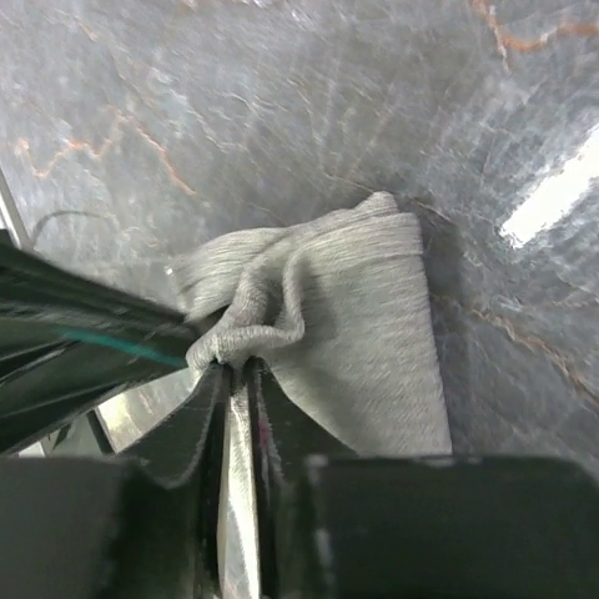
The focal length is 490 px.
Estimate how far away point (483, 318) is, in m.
0.120
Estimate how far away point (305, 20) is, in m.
0.150
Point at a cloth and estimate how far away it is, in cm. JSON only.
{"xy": [325, 296], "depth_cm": 13.1}
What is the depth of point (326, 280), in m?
0.130
